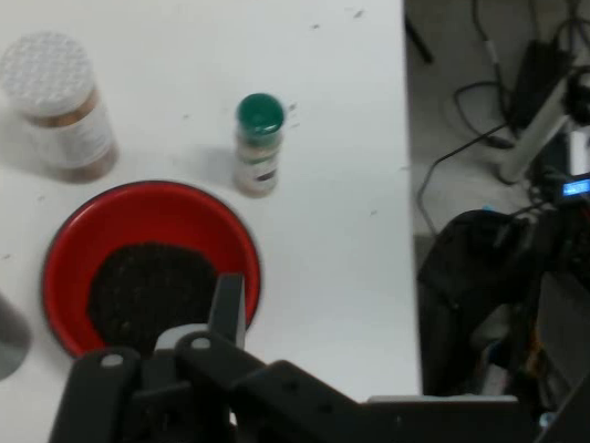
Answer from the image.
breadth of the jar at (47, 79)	5.5 cm.
